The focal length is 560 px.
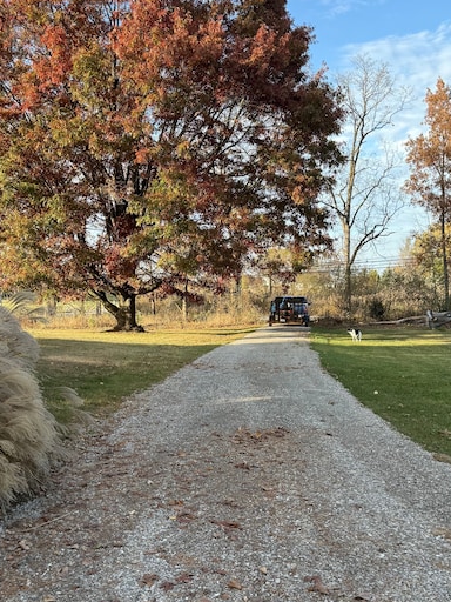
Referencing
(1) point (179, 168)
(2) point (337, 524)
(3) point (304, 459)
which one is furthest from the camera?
(1) point (179, 168)

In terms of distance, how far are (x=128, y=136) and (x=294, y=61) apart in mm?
6710

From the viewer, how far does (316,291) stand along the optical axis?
1426 inches

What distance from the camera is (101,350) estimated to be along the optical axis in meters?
15.3

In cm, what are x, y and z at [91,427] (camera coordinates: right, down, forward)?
(-163, 154, 670)

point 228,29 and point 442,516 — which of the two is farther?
point 228,29

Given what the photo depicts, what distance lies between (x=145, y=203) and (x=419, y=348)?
10.6 meters

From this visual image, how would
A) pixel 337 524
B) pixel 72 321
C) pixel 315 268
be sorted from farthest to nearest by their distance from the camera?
1. pixel 315 268
2. pixel 72 321
3. pixel 337 524

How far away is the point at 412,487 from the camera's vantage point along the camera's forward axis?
5.25 m

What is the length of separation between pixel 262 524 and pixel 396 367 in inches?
422

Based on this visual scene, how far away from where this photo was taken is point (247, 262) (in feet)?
75.6

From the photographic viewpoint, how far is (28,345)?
17.9 feet

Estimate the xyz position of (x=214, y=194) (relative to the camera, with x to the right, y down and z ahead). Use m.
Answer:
(-0.35, -3.24, 17.96)

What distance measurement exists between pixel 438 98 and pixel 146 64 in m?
23.0

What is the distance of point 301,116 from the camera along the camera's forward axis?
2004 cm

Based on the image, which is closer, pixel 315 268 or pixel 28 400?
pixel 28 400

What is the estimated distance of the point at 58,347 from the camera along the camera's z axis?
1574cm

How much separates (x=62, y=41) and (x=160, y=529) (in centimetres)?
1748

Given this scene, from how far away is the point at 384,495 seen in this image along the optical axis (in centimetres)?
495

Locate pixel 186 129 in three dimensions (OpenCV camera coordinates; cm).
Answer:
(-134, -571, 1981)

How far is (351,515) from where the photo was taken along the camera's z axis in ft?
14.5

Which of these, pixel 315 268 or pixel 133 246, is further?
pixel 315 268

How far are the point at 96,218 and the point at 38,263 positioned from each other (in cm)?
319
